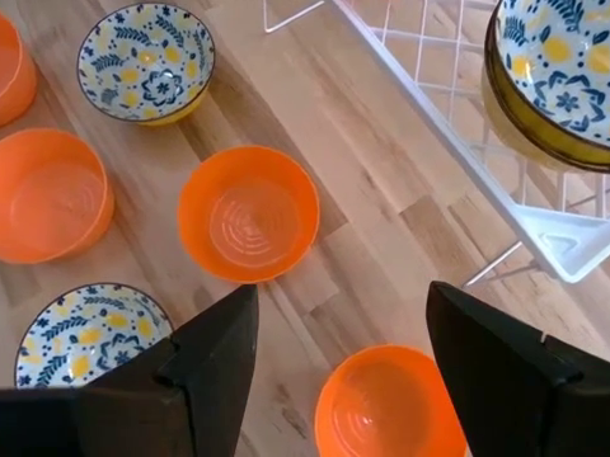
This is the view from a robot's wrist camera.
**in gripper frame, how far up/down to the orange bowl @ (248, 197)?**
For the arm to point straight at the orange bowl @ (248, 197), its up/down shift in gripper coordinates is 2.1 in down.

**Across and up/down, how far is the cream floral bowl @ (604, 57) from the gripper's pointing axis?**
The gripper should go 6.3 in right and 2.6 in up.

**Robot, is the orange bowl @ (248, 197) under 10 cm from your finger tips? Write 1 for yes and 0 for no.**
0

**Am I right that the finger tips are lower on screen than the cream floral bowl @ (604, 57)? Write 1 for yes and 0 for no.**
1.

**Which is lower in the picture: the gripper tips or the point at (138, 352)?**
The point at (138, 352) is lower in the picture.

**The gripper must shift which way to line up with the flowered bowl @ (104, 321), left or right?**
Left for the flowered bowl @ (104, 321).

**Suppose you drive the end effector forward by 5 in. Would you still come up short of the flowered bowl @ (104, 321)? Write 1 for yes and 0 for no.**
1

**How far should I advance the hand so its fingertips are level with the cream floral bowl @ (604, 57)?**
6.4 in ahead.

